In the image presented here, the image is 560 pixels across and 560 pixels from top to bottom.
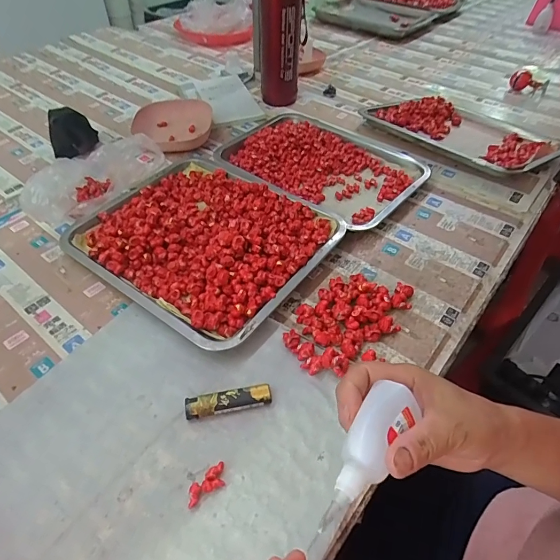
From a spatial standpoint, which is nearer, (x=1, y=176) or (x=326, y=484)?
(x=326, y=484)

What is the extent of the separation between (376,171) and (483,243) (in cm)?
20.4

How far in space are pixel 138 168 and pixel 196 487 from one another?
17.46 inches

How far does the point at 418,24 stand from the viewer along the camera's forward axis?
1133 mm

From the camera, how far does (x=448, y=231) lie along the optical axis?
543 millimetres

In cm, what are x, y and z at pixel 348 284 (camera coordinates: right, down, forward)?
(8.2, 0.5, 47.2)

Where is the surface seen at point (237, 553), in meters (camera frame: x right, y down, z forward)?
(-0.032, 0.204, 0.292)

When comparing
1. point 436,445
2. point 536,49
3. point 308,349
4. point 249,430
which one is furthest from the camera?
point 536,49

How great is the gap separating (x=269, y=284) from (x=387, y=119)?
0.432 m

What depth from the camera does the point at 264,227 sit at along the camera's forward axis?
0.514 m

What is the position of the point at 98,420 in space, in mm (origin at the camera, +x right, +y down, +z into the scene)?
(-169, 131, 363)

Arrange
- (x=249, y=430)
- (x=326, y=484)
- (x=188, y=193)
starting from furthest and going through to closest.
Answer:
1. (x=188, y=193)
2. (x=249, y=430)
3. (x=326, y=484)

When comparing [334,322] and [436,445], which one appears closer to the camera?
[436,445]

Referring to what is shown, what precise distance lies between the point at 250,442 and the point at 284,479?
0.043 metres

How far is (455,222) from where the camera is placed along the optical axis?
55.5 cm

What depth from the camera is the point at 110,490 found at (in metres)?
0.323

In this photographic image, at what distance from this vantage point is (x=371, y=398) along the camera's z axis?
266 mm

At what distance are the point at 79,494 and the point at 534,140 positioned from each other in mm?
833

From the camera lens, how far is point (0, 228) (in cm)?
55.1

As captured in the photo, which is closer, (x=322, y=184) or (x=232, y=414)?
(x=232, y=414)

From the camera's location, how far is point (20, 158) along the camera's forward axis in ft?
2.218

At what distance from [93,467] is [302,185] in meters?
0.453

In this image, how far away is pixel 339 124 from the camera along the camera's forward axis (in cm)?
73.4
